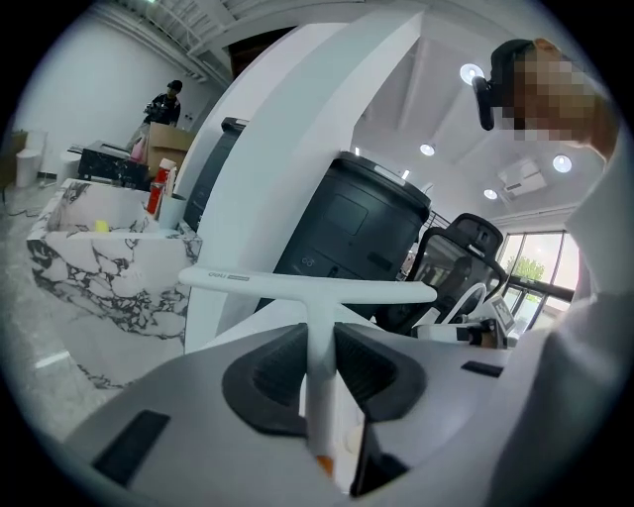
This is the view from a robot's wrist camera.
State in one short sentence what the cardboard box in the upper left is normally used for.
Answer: It is used for packing, storing or carrying things.
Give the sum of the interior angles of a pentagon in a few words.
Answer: 540 degrees
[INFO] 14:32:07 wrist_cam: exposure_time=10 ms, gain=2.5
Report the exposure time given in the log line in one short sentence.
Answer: The exposure time is 10 ms.
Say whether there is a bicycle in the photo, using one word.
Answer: No
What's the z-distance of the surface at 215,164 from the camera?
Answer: 0.696 meters.
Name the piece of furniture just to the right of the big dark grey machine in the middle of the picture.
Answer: A black office chair
